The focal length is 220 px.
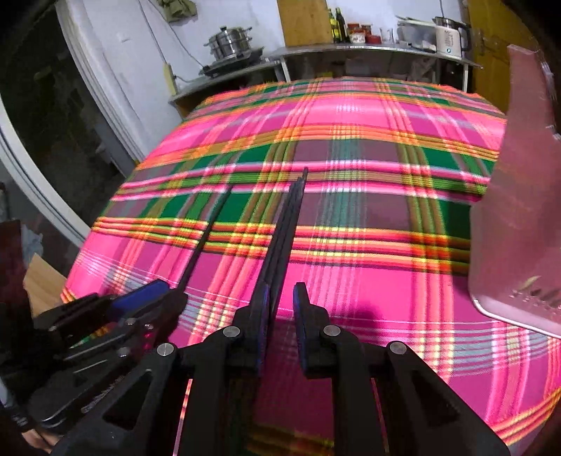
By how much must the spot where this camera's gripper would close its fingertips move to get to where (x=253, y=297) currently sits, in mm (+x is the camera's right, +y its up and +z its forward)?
(-13, 6, -26)

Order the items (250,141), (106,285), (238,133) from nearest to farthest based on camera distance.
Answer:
(106,285) → (250,141) → (238,133)

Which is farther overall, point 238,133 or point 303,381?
point 238,133

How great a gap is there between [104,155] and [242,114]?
2.464 m

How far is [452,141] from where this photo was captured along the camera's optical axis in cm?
17.1

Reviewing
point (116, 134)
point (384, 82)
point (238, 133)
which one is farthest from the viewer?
point (116, 134)

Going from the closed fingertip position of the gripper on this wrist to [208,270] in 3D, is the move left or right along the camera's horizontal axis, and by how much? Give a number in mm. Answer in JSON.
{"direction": "left", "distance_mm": 55}

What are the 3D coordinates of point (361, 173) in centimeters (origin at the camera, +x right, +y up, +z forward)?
(7.2, 5.4, 17.3)

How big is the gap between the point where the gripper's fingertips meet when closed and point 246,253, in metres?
0.045

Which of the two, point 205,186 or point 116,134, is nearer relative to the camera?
point 205,186

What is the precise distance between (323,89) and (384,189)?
11.53 inches

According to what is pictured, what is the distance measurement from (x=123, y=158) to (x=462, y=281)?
6.858 feet

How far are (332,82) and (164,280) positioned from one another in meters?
0.442

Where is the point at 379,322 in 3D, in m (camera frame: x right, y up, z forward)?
(0.056, -0.048, 0.104)

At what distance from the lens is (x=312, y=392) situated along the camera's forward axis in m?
0.092

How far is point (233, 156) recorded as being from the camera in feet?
0.792

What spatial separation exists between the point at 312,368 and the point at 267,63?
1178mm

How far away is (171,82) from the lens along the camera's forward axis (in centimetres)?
96.1

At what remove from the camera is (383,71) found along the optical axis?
949 millimetres

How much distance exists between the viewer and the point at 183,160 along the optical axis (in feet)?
0.935

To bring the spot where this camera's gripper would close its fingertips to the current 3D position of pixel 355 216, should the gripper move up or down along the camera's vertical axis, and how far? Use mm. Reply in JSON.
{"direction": "up", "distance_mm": 50}

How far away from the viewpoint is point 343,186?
169 mm

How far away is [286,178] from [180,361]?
0.169 meters

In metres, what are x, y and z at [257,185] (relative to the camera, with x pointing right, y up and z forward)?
(-0.020, 0.047, 0.200)

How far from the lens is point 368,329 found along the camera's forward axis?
0.342 ft

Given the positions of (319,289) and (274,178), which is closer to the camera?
(319,289)

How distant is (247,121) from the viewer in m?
0.303
